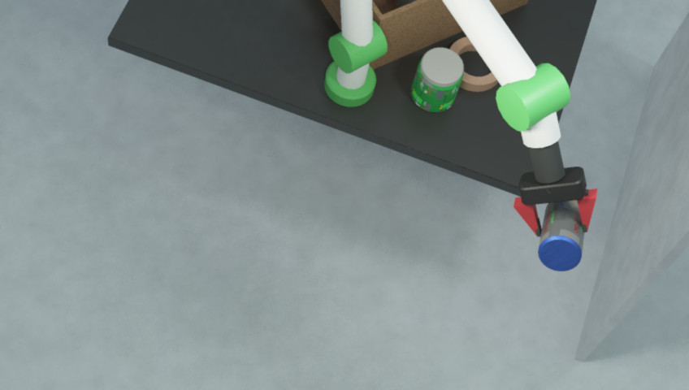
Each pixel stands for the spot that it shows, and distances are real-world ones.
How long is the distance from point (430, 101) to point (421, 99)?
20 mm

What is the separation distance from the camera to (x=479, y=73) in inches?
89.93

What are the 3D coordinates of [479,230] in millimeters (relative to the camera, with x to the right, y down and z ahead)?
(330, 86, 2836)

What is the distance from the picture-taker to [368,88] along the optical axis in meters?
2.20

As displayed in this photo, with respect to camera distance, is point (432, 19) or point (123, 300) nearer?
point (432, 19)

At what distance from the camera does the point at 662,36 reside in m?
3.17

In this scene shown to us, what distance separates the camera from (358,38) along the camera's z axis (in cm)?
206.2

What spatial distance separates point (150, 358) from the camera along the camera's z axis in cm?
259.6

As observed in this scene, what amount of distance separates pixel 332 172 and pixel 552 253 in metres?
1.15

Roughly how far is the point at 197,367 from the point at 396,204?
631 mm

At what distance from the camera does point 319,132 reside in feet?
9.54

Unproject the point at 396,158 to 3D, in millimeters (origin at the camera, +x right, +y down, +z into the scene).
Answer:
(131, -90, 2900)

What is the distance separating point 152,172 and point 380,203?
55.8 cm

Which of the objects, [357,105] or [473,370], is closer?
[357,105]

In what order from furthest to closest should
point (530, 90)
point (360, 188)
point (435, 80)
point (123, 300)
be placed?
point (360, 188) > point (123, 300) > point (435, 80) > point (530, 90)

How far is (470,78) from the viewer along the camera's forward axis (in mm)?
2247

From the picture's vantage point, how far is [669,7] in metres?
3.22
